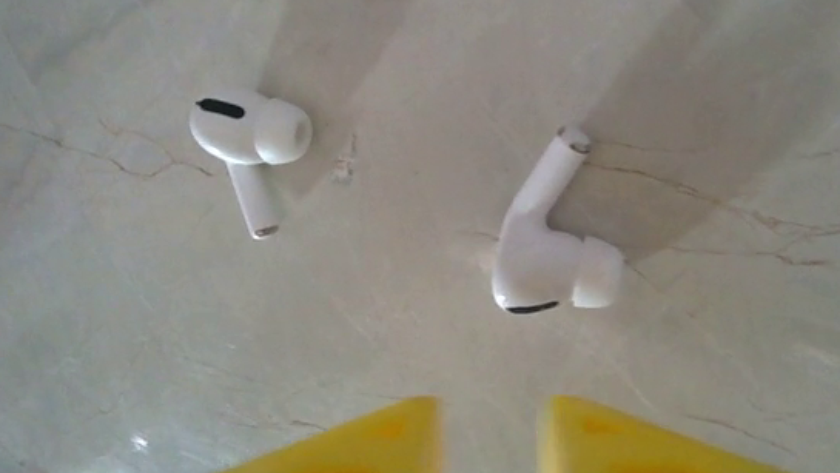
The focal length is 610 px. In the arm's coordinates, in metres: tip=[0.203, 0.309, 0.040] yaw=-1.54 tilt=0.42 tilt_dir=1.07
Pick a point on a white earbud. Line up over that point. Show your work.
White earbud: pixel (247, 128)
Going straight down, the gripper lands at: (544, 343)
Error right in the image ≈ -0.057 m
Error up in the image ≈ 0.042 m
Image right, in the arm's axes = (cos(yaw), sin(yaw)) = (cos(-1.54), sin(-1.54)) = (0.031, -1.000)
Image up, in the arm's axes = (-sin(yaw), cos(yaw)) = (1.000, 0.031)
Move = error right · image right + error up · image up = -0.057 · (0.031, -1.000) + 0.042 · (1.000, 0.031) = (0.040, 0.058) m
New position = tip + move = (0.203, 0.309) + (0.040, 0.058) = (0.243, 0.367) m
Distance to move = √(0.040² + 0.058²) = 0.070 m
Already lined up (within 0.02 m)? 0.070 ≥ 0.02, so no
